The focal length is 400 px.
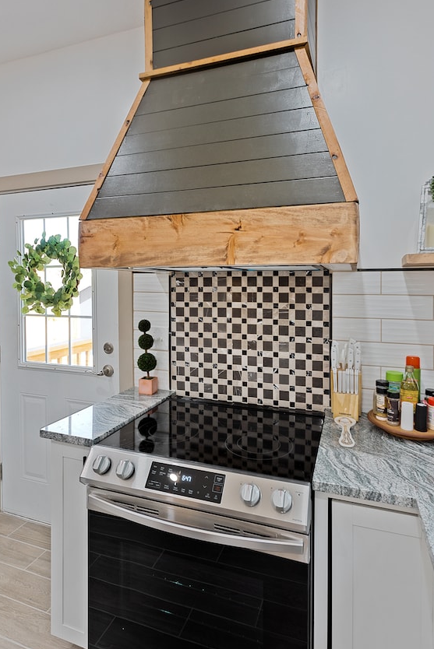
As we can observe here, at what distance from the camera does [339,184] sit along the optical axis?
1.25 m

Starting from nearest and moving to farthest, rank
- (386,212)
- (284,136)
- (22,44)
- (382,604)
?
(382,604), (284,136), (386,212), (22,44)

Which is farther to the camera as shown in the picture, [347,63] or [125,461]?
[347,63]

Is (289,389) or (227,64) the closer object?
(227,64)

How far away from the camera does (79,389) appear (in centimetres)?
242

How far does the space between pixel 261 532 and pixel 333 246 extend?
87 centimetres

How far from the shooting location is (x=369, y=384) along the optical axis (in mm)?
1754

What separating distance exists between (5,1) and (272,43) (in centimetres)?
144

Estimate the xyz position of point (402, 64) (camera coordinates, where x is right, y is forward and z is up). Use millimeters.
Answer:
(761, 1677, 1068)

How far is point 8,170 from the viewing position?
2549mm

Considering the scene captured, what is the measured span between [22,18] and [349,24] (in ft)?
5.33

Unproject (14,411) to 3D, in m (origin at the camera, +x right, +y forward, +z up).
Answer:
(-1.30, 2.59, -0.56)

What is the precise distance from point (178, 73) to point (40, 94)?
1.34 metres

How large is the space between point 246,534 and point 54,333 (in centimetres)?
180

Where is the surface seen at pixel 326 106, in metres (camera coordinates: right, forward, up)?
(0.48, 1.79, 0.96)

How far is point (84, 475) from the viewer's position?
141cm

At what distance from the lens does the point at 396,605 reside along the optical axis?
1102 millimetres

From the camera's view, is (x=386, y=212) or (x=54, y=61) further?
(x=54, y=61)

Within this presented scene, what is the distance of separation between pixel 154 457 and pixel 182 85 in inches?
53.2

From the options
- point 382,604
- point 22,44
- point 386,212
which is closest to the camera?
point 382,604

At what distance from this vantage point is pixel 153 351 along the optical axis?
7.00 feet

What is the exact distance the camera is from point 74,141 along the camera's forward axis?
2.34m

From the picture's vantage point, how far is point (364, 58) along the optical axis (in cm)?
173
